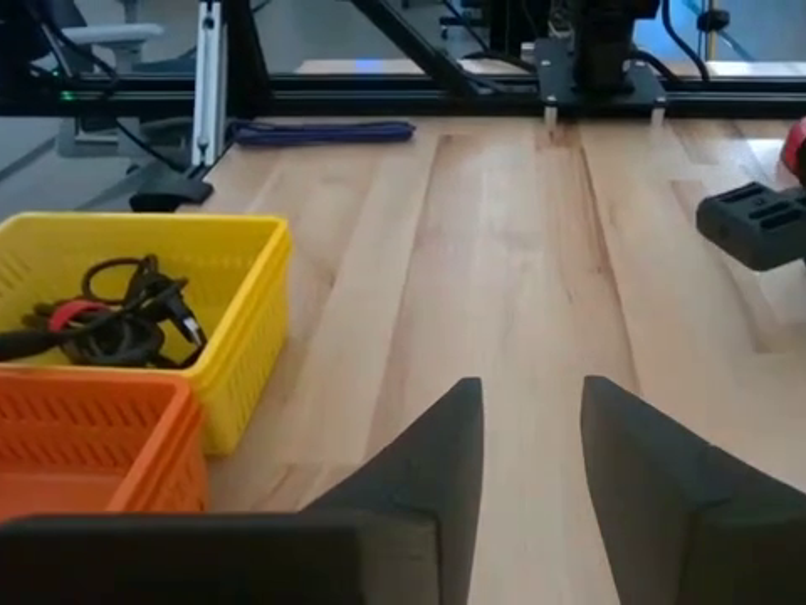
[request] To reach the orange basket seen at (74, 442) from the image centre, should the gripper move away from or towards the image's left edge?
[reply] towards
[request] Which way should the yellow bin seen at (22, 269) slide to get farther from the centre of the photo, left or right?
[reply] left
